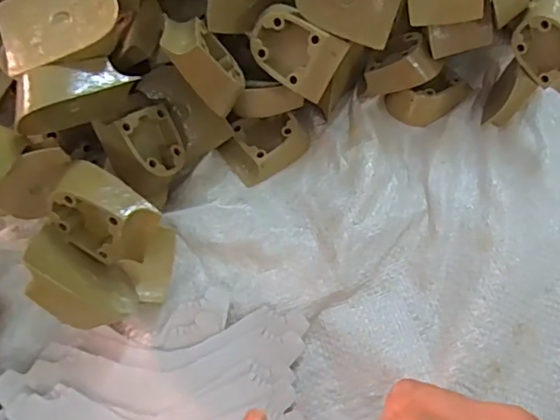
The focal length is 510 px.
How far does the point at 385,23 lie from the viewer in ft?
0.937

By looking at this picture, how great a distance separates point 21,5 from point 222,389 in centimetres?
20.9

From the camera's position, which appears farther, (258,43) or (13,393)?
(258,43)

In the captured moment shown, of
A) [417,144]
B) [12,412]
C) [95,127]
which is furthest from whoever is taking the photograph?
[417,144]

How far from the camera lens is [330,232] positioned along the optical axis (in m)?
0.289

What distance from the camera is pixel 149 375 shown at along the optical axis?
0.262m

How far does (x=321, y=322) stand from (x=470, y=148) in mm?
148

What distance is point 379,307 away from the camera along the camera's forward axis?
281 mm

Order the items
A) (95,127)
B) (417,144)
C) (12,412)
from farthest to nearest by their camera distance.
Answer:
(417,144) → (95,127) → (12,412)

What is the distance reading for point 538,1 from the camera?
0.283 meters

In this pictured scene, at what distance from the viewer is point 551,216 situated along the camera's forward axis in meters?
0.294

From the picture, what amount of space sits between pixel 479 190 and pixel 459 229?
0.100 ft

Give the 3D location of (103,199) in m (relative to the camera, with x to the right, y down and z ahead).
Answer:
(-0.083, -0.005, 0.251)

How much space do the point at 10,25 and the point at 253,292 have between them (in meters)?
0.177

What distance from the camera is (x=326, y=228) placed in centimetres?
29.2

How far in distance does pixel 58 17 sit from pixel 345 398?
0.235m

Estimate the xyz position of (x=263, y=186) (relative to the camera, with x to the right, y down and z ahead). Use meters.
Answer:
(-0.010, -0.015, 0.320)

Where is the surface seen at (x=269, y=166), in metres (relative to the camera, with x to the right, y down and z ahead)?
(-0.006, -0.027, 0.321)

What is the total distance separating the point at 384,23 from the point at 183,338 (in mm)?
206

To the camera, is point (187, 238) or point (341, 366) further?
point (187, 238)

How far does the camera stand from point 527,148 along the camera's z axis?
0.320 meters

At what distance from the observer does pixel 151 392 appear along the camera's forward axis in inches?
10.14

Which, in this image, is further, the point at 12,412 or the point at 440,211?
the point at 440,211
